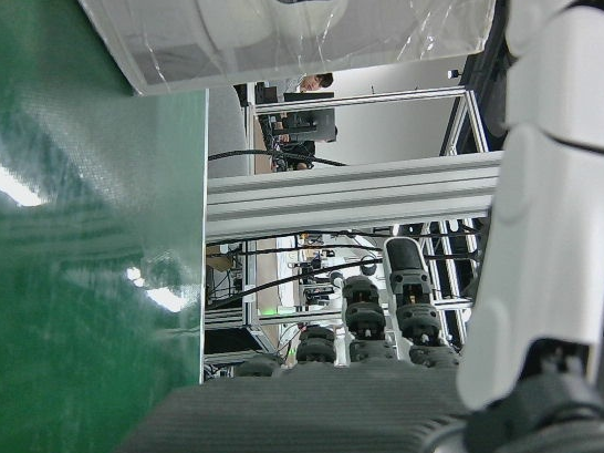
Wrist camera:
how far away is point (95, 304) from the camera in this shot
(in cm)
20.4 cm
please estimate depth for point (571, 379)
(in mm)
70 mm
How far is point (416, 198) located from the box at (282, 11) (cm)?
30.8 cm
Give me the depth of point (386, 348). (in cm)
20.4 cm
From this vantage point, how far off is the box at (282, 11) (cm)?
22.7 cm
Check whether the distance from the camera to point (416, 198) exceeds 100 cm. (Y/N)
N
